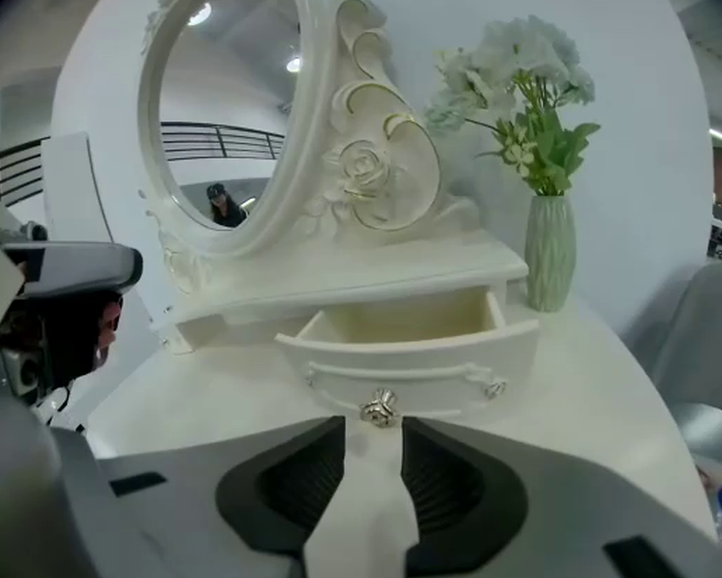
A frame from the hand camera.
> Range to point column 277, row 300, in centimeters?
21.6 centimeters.
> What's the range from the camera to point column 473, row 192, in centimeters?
21.8 centimeters.
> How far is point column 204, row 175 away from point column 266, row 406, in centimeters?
424.9 centimeters.
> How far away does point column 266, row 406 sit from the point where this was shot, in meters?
0.198 meters.
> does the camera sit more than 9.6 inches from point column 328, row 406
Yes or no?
No.
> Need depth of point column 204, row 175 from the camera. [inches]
115.5 inches.
